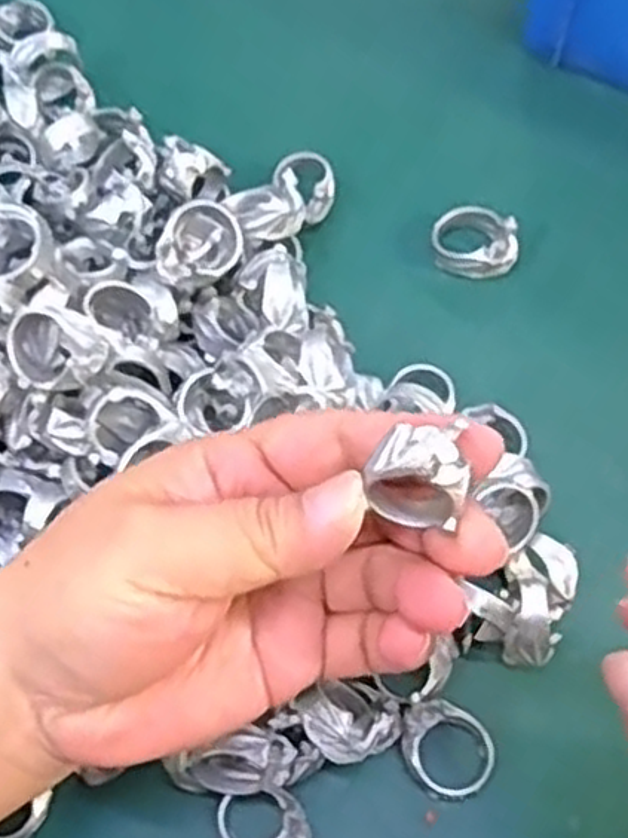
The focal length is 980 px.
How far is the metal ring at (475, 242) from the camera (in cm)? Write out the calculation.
Edge pixels: (430, 244), (520, 244)
Real size ≈ 3.4 cm
Size in pixels = 520 − 430 = 90 px
Depth = focal length × real size / size in pixels = 980 × 3.4 / 90 = 37.0 cm
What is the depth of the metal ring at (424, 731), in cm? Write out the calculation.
Edge pixels: (447, 699), (447, 802)
Real size ≈ 3.3 cm
Size in pixels = 802 − 699 = 103 px
Depth = focal length × real size / size in pixels = 980 × 3.3 / 103 = 31.4 cm
